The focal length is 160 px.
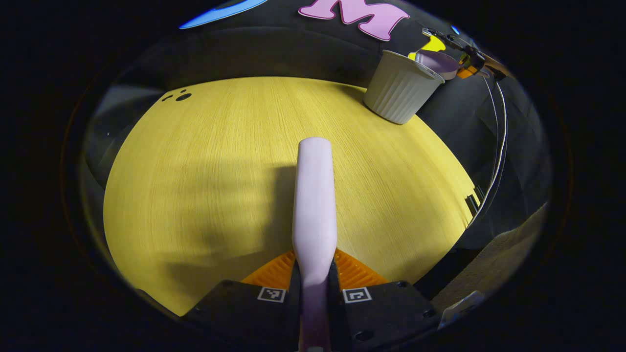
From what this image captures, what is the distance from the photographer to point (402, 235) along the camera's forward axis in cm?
20.6

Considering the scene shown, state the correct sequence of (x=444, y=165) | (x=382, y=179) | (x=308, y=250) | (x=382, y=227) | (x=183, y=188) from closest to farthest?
(x=308, y=250) → (x=183, y=188) → (x=382, y=227) → (x=382, y=179) → (x=444, y=165)

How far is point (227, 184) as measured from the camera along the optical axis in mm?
186

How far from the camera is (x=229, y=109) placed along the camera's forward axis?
0.893 ft

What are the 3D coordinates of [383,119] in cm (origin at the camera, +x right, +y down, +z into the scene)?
(21.6, -21.0, 41.2)

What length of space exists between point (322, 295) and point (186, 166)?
25.3 cm

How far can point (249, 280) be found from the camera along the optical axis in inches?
3.17

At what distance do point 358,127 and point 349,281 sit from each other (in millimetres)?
346

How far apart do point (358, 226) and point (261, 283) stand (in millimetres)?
155

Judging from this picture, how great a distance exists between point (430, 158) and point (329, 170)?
1.331ft

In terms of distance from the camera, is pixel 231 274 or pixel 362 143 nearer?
pixel 231 274

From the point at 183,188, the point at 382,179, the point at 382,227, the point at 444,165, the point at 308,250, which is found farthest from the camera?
the point at 444,165

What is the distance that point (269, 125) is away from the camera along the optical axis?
269mm

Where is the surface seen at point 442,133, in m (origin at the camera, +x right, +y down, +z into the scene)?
(0.806, -0.327, 0.686)

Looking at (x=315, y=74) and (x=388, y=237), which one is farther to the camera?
(x=315, y=74)

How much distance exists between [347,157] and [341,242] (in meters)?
0.163

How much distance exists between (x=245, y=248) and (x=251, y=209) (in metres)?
0.055

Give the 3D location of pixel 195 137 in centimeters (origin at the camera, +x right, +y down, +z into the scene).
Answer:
(-21.0, -8.7, 21.3)

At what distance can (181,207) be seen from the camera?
149 millimetres

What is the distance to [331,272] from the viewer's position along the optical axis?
0.327 ft

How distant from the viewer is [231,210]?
0.555 ft

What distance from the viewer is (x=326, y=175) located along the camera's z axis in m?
0.143

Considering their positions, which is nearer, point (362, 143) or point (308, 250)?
point (308, 250)
